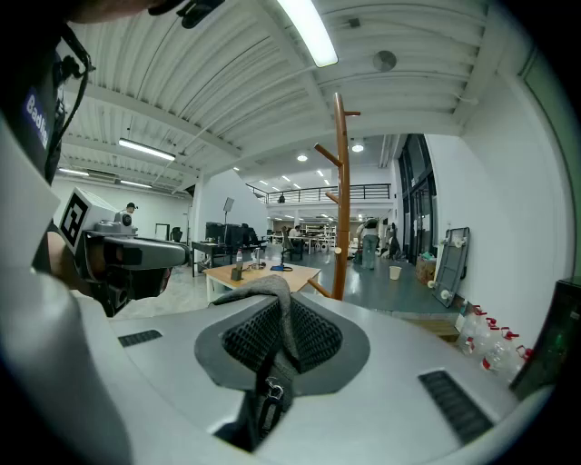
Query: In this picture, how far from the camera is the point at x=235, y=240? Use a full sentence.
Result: The range from the camera to the point at x=235, y=240 is 4.51 metres.
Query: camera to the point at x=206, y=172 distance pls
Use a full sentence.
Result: Along the camera's viewing axis, the point at x=206, y=172 is 3.27 metres out.
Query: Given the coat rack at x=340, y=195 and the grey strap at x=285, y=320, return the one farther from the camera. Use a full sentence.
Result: Comparing the grey strap at x=285, y=320 and the coat rack at x=340, y=195, the more distant object is the coat rack.
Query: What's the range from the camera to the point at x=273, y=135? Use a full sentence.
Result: In this image, the depth of the point at x=273, y=135 is roughly 2.15 metres.
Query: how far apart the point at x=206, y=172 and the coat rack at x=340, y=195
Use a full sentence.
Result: In the real scene, the point at x=206, y=172 and the coat rack at x=340, y=195 are separated by 4.07 metres, point to point.
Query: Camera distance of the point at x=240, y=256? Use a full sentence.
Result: The photo places the point at x=240, y=256 at a depth of 1.56 metres.
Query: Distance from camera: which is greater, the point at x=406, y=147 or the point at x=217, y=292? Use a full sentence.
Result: As for the point at x=406, y=147 and the point at x=217, y=292, the farther away is the point at x=406, y=147.
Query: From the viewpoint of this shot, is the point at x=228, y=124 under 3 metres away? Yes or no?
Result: Yes.
